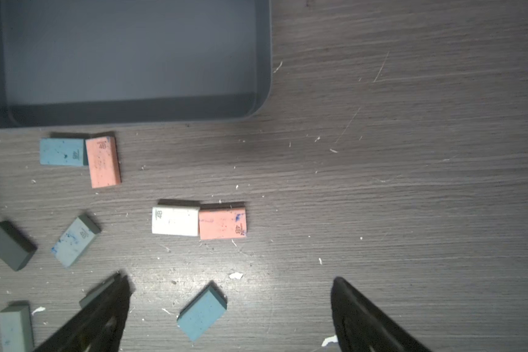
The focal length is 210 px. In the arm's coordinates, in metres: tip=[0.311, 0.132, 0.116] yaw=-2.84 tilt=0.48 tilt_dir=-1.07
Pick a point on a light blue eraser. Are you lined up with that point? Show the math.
Light blue eraser: at (79, 235)
Spot straight below the gripper: (247, 227)
Gap right in the image ≈ -0.167 m
Gap up in the image ≈ -0.013 m
Image right, in the arm's axes = (cos(yaw), sin(yaw)) = (cos(-2.84), sin(-2.84)) = (-0.955, -0.297)
Image up, in the arm's axes = (-sin(yaw), cos(yaw)) = (0.297, -0.955)
Move = gap right × image right + gap up × image up = -0.167 × (-0.955, -0.297) + (-0.013) × (0.297, -0.955) = (0.156, 0.062) m
Target = tip + move = (0.311, 0.132) + (0.156, 0.062) = (0.467, 0.194) m
Length of the move = √(0.156² + 0.062²) = 0.168 m
Lined up (within 0.02 m)? 0.168 ≥ 0.02, so no
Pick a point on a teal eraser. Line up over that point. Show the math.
Teal eraser: at (60, 151)
Spot straight below the gripper: (247, 227)
Gap right in the image ≈ -0.183 m
Gap up in the image ≈ 0.065 m
Image right, in the arm's axes = (cos(yaw), sin(yaw)) = (cos(-2.84), sin(-2.84)) = (-0.955, -0.297)
Image up, in the arm's axes = (-sin(yaw), cos(yaw)) = (0.297, -0.955)
Move = gap right × image right + gap up × image up = -0.183 × (-0.955, -0.297) + 0.065 × (0.297, -0.955) = (0.194, -0.008) m
Target = tip + move = (0.311, 0.132) + (0.194, -0.008) = (0.505, 0.124) m
Length of the move = √(0.194² + (-0.008)²) = 0.194 m
Lined up already (within 0.02 m)? 0.194 ≥ 0.02, so no
